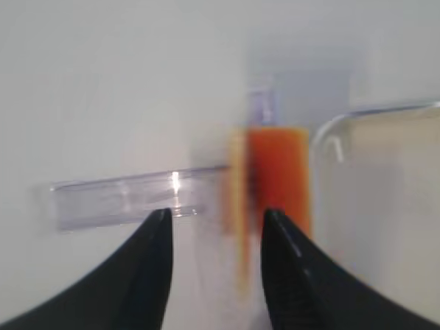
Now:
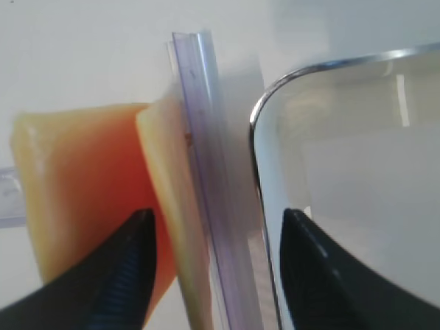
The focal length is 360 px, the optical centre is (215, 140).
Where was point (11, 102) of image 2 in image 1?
[131, 127]
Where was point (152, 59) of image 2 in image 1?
[245, 102]
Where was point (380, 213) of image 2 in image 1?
[392, 209]
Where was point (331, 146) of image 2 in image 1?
[361, 164]
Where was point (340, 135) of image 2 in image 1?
[367, 157]
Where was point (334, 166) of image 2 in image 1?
[363, 178]
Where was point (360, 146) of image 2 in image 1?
[379, 165]
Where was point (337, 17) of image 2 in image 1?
[367, 85]
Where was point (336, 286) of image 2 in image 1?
on the gripper
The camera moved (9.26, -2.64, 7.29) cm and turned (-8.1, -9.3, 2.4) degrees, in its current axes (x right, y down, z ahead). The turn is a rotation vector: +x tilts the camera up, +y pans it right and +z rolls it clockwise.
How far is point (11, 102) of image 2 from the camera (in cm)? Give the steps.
In image 1: (131, 127)
Lens distortion: small
With the camera's turn undone = (131, 127) rotated by (8.1, 9.3, -2.4) degrees = (189, 79)
Disparity in x = 189 - 11 = 178 px
Pixels from centre = 189 - 215 = -26 px
Depth = (focal length × move right - pixels from centre × move ahead) / disparity = (360 × 9.26 - (-26) × 7.29) / 178 = (3333.6 - (-189.54)) / 178 = 3523.14 / 178 = 19.8 cm
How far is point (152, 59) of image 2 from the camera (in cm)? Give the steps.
In image 1: (245, 102)
Lens distortion: small
With the camera's turn undone = (245, 102) rotated by (8.1, 9.3, -2.4) degrees = (304, 45)
Disparity in x = 304 - 152 = 152 px
Pixels from centre = 304 - 215 = 89 px
Depth = (focal length × move right - pixels from centre × move ahead) / disparity = (360 × 9.26 - 89 × 7.29) / 152 = (3333.6 - 648.81) / 152 = 2684.79 / 152 = 17.7 cm
